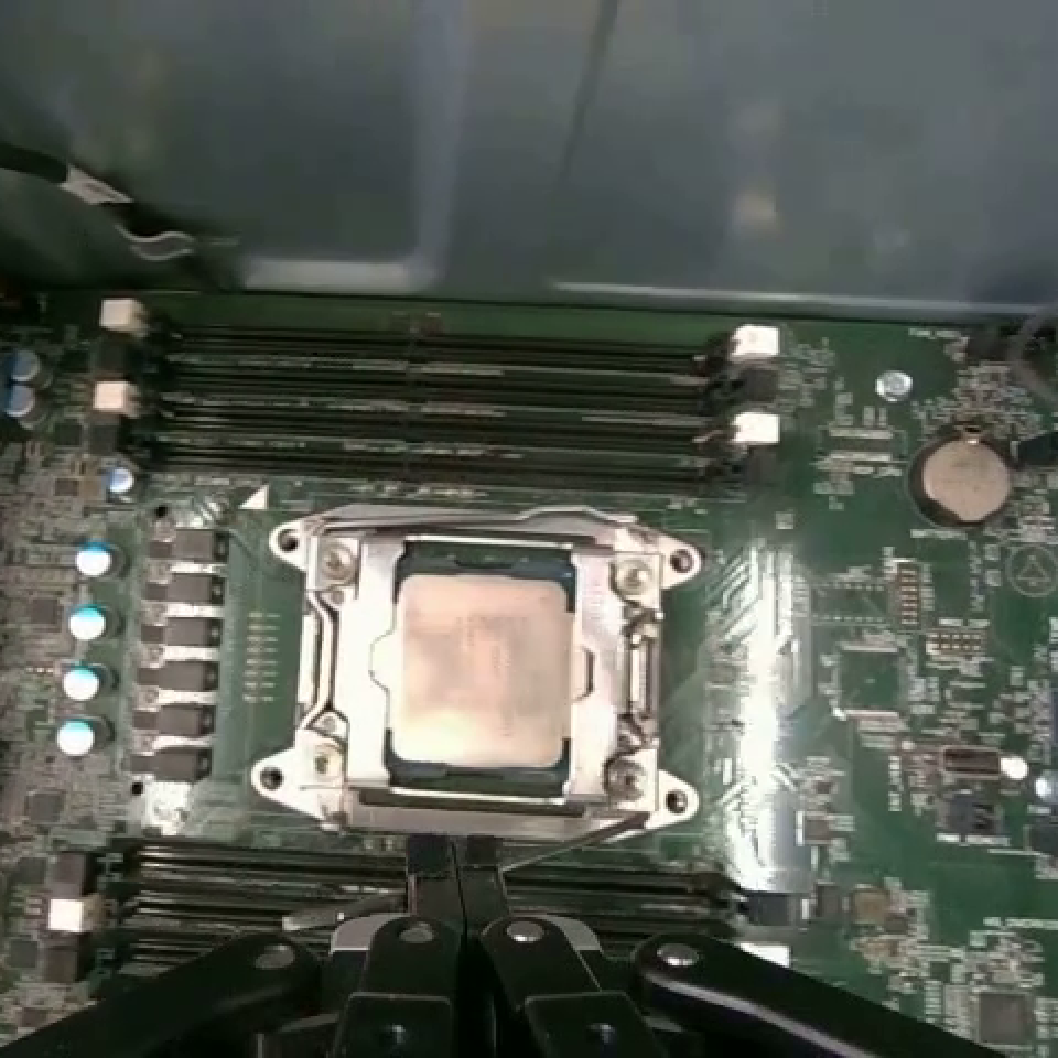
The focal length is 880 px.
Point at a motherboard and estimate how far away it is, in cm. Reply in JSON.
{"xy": [847, 660], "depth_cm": 20.5}
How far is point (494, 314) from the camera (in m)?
0.217
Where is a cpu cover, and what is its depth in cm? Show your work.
Pixel: (336, 660)
Opposite edges: (300, 668), (659, 675)
Size in the image = √((659 - 300)² + (675 - 668)²) = 359 px
Real size ≈ 8.3 cm
Depth = focal length · real size / size in the image = 880 · 8.3 / 359 = 20.3 cm
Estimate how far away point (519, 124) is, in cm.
15.0
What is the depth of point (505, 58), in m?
0.134
